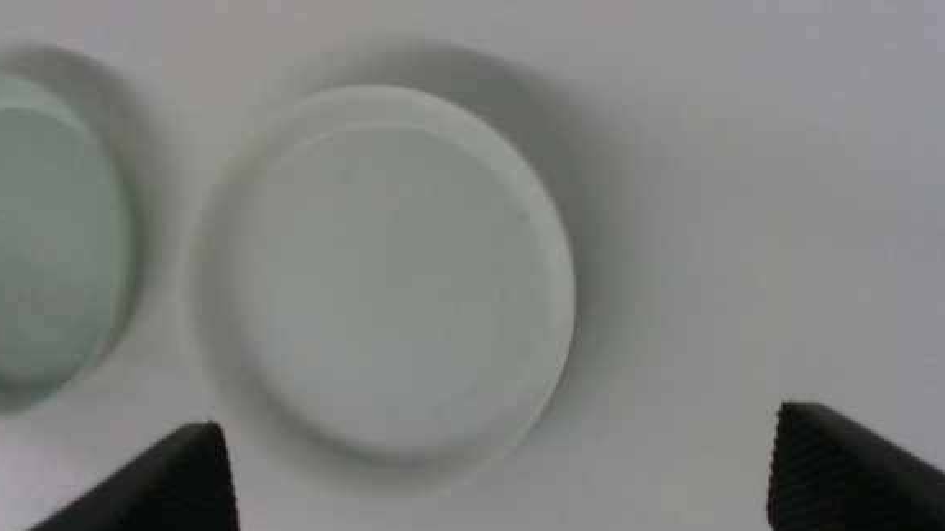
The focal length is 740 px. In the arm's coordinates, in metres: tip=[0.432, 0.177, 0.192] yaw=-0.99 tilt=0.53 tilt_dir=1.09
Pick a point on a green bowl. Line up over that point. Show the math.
Green bowl: pixel (27, 230)
Where the gripper would land: (624, 423)
Error right in the image ≈ -0.315 m
Error up in the image ≈ 0.098 m
Image right, in the arm's axes = (cos(yaw), sin(yaw)) = (cos(-0.99), sin(-0.99)) = (0.549, -0.836)
Image up, in the arm's axes = (-sin(yaw), cos(yaw)) = (0.836, 0.549)
Move = error right * image right + error up * image up = -0.315 * (0.549, -0.836) + 0.098 * (0.836, 0.549) = (-0.091, 0.317) m
New position = tip + move = (0.432, 0.177) + (-0.091, 0.317) = (0.341, 0.494) m
Distance to move = sqrt((-0.091)^2 + 0.317^2) = 0.330 m
Lined up before the move (within 0.02 m)? 0.330 >= 0.02, so no
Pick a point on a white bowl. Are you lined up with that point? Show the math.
White bowl: pixel (389, 281)
Where the gripper would land: (624, 423)
Error right in the image ≈ -0.103 m
Error up in the image ≈ 0.063 m
Image right, in the arm's axes = (cos(yaw), sin(yaw)) = (cos(-0.99), sin(-0.99)) = (0.549, -0.836)
Image up, in the arm's axes = (-sin(yaw), cos(yaw)) = (0.836, 0.549)
Move = error right * image right + error up * image up = -0.103 * (0.549, -0.836) + 0.063 * (0.836, 0.549) = (-0.004, 0.121) m
New position = tip + move = (0.432, 0.177) + (-0.004, 0.121) = (0.428, 0.298) m
Distance to move = sqrt((-0.004)^2 + 0.121^2) = 0.121 m
Lined up (within 0.02 m)? 0.121 >= 0.02, so no
